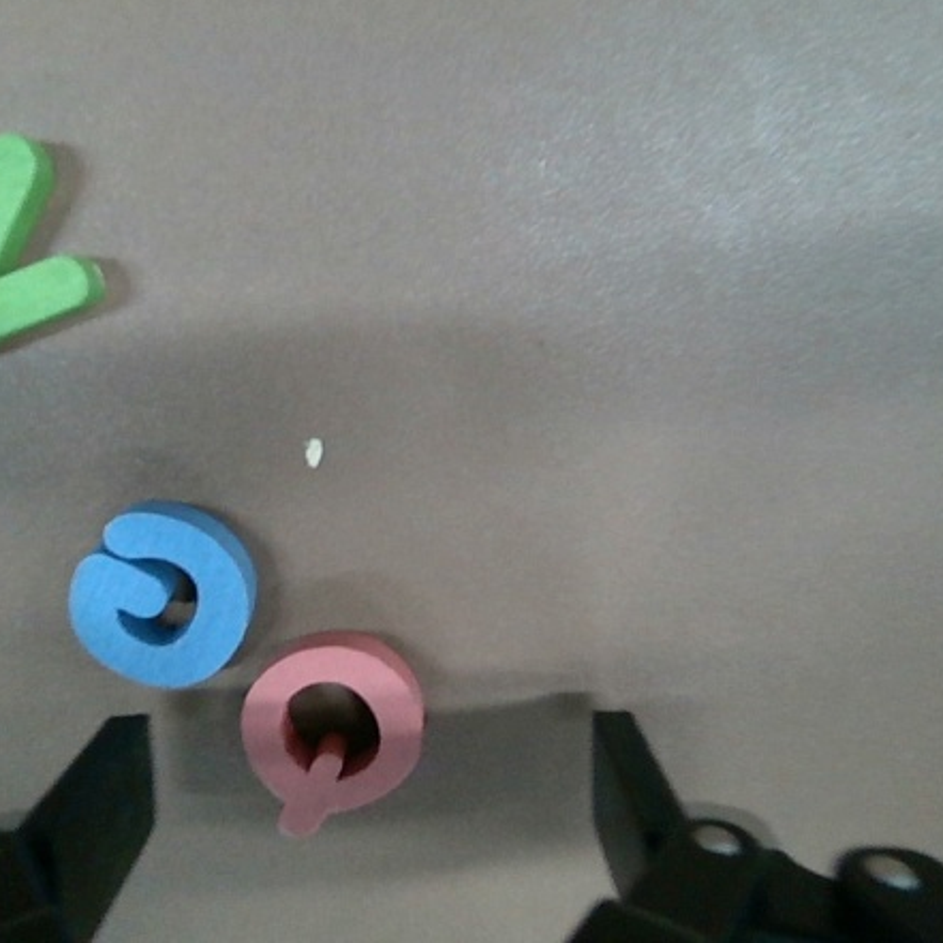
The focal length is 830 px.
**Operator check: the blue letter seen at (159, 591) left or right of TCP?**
left

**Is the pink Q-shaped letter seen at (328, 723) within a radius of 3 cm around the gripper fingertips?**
Yes.

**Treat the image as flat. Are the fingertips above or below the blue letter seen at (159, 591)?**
Below.

